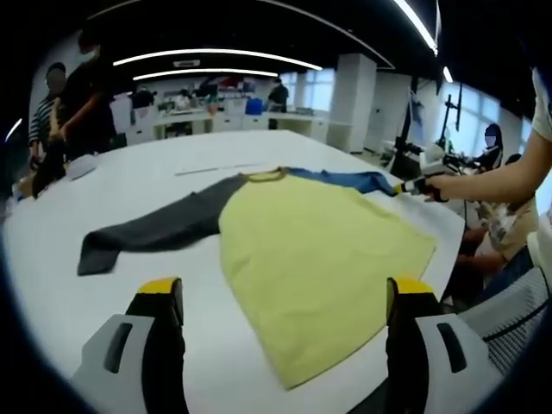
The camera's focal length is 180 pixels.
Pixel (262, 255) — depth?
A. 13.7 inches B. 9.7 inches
B.
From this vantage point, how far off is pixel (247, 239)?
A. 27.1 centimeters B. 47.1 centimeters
A.
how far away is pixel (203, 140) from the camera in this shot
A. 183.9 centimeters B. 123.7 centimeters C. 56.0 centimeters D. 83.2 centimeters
D.
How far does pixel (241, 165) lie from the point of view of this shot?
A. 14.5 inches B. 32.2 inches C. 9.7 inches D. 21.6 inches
D.
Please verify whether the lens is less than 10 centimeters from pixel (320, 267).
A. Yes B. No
B.
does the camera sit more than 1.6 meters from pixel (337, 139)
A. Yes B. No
A.
